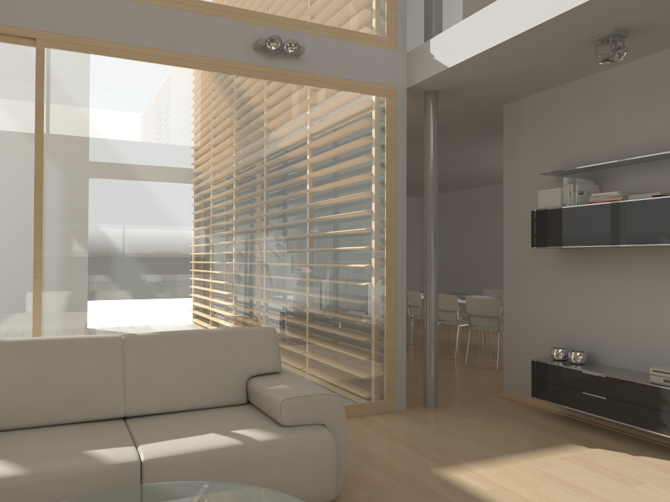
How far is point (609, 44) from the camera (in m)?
3.620
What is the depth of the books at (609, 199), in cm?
414.6
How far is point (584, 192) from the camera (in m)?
4.389
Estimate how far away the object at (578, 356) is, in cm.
447.2
